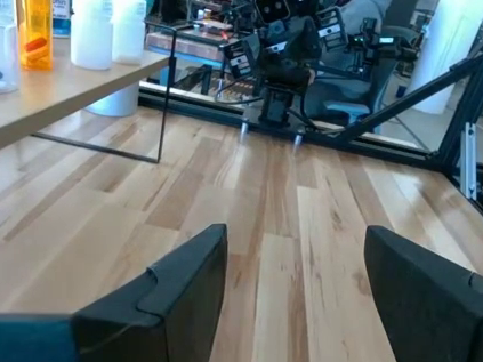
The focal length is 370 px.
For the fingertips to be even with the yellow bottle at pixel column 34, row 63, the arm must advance 20.4 cm.
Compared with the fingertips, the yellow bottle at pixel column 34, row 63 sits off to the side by 19.5 cm left.
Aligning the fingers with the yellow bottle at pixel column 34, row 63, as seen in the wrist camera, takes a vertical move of 4.2 cm up.
